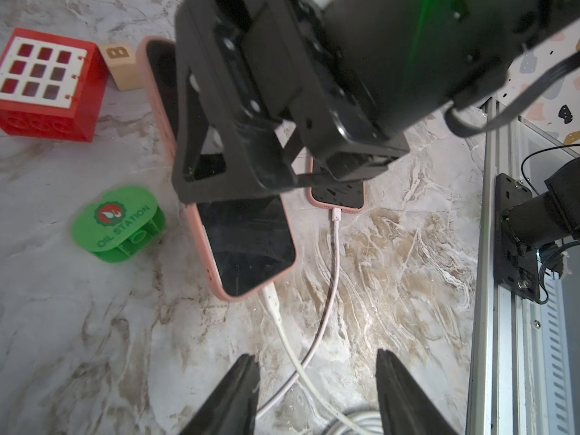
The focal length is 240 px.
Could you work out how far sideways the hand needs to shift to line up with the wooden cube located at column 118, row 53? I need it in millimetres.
212mm to the left
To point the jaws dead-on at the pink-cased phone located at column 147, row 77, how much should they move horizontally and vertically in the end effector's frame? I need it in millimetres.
95mm to the left, 96mm up
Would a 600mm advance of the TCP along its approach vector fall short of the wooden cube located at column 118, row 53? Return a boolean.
False
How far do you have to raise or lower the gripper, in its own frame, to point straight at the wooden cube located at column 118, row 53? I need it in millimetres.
124mm up
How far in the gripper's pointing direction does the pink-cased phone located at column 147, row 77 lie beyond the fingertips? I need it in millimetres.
93mm
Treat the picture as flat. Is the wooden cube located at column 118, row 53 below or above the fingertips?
Above
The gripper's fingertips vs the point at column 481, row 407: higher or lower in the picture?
Higher
